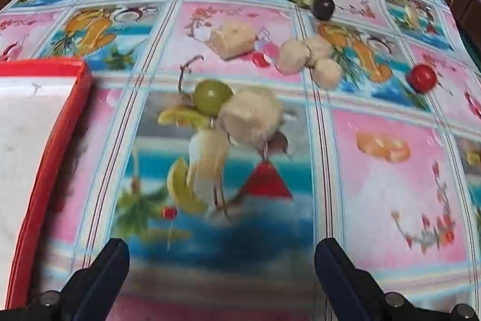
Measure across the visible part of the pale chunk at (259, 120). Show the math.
True span: about 3.6 cm
Edge pixels: (227, 101), (277, 131)
Span in the image = sqrt((277 - 227)^2 + (131 - 101)^2) = 58 px
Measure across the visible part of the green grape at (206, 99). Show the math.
True span: about 2.6 cm
Edge pixels: (198, 111), (221, 81)
Span in the image = sqrt((221 - 198)^2 + (111 - 81)^2) = 38 px
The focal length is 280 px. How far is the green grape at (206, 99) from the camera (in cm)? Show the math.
Depth = focal length * true span / span in the image = 280 * 2.6 / 38 = 19.2 cm
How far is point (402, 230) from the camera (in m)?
0.159
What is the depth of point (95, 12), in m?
0.270
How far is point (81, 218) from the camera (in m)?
0.156
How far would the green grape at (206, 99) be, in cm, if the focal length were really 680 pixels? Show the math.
Depth = focal length * true span / span in the image = 680 * 2.6 / 38 = 46.5 cm
